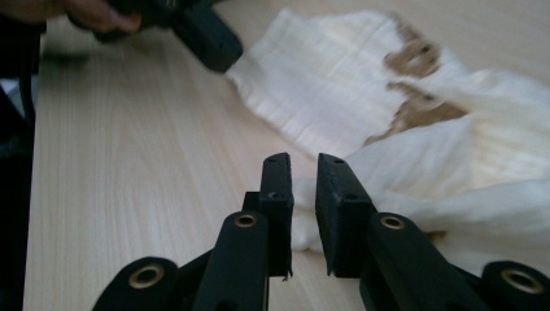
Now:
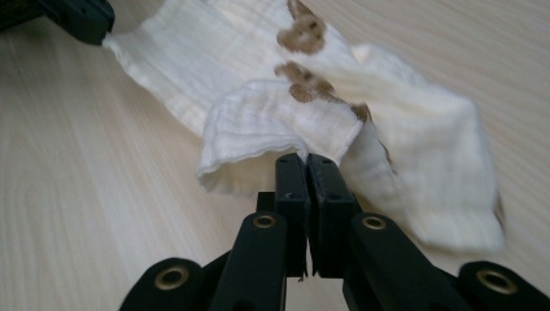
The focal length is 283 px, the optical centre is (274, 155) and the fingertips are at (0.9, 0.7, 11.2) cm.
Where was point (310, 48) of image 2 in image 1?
[422, 71]
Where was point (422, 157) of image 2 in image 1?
out of view
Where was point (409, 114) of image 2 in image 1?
[545, 140]
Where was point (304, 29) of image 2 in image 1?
[414, 52]
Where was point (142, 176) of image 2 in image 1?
[243, 184]
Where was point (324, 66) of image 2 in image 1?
[438, 89]
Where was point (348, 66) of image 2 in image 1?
[467, 89]
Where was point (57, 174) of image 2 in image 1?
[161, 172]
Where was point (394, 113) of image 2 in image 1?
[530, 139]
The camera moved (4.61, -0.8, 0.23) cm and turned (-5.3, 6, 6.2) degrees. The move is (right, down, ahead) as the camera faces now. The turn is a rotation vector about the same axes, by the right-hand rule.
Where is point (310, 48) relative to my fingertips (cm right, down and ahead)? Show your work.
Same point in image 1: (422, 71)
Lens distortion: small
Corrected for the turn = (422, 71) rotated by (5.3, -6, -6.2) degrees = (379, 32)
Shift in x = 379 - 310 = 69 px
Pixels from centre = 379 - 274 = 105 px
Depth = (focal length * move right - pixels from centre * move ahead) / shift = (283 * 4.61 - 105 * 0.23) / 69 = (1304.63 - 24.15) / 69 = 1280.48 / 69 = 18.6 cm
Right of the camera = (x - centre x) * depth / focal length = (310 - 274) * 18.6 / 283 = 2.4 cm
Down from the camera = (y - centre y) * depth / focal length = (48 - 155) * 18.6 / 283 = -7.0 cm
From the fingertips = (right, down, depth) - fingertips = (2.4, -7.0, 18.6) - (0.9, 0.7, 11.2) = (1.5, -7.7, 7.4) cm
If I closed now, would that point be between the fingertips? no
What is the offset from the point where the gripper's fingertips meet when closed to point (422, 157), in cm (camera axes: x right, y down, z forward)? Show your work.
Same point in image 1: out of view, so can't triangulate
Depth by eye: about 15.3 cm
Right of the camera = (x - centre x) * depth / focal length = (422 - 274) * 15.3 / 283 = 8.0 cm
Down from the camera = (y - centre y) * depth / focal length = (157 - 155) * 15.3 / 283 = 0.1 cm
From the fingertips = (right, down, depth) - fingertips = (8.0, 0.1, 15.3) - (0.9, 0.7, 11.2) = (7.1, -0.6, 4.1) cm
If I closed now, would that point be between the fingertips? no
